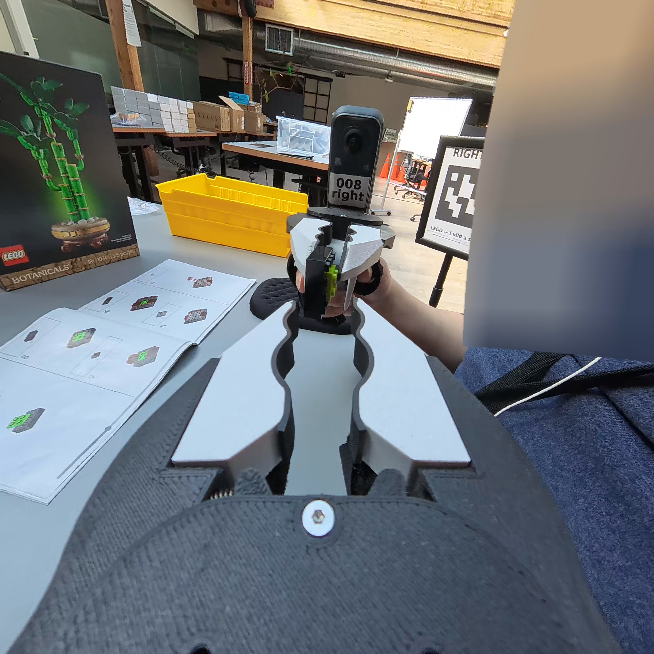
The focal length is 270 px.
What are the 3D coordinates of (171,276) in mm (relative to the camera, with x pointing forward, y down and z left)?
(480, -88, 271)

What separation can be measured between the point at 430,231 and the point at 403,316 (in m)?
0.693

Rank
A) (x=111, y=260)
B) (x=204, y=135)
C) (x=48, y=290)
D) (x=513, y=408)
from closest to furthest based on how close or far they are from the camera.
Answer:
(x=513, y=408) → (x=48, y=290) → (x=111, y=260) → (x=204, y=135)

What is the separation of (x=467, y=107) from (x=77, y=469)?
3531 millimetres

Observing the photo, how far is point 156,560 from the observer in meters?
0.045

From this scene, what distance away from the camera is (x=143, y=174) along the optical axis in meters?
2.857

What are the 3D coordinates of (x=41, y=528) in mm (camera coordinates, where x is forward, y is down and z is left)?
(189, 138, 196)

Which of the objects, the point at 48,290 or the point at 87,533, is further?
the point at 48,290

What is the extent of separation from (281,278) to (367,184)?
274 millimetres

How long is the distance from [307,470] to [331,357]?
0.160m

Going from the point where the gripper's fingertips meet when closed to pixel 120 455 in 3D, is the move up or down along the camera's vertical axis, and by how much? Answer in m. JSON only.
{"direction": "down", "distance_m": 0.045}

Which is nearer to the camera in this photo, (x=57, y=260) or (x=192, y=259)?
(x=57, y=260)

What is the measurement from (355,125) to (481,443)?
257 millimetres

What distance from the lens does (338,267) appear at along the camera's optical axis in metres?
0.159

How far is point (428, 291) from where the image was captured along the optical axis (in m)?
2.380

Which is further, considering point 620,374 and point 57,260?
point 57,260

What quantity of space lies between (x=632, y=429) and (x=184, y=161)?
551.1cm

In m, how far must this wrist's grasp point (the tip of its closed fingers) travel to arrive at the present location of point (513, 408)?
0.173

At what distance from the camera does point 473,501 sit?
5.6cm

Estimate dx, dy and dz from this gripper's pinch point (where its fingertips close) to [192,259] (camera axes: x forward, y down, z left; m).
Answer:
(0.390, -0.119, 0.265)

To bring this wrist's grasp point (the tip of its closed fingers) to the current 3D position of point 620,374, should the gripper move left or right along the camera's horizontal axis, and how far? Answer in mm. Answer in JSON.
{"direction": "right", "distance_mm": 172}

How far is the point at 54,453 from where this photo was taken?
0.227 metres

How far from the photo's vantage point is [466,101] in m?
2.565

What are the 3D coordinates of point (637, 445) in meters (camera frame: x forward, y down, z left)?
(0.147, 0.063, -0.166)

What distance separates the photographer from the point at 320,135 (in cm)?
185.2

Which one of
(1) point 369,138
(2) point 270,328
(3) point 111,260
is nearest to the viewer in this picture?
(2) point 270,328

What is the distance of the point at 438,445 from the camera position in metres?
0.066
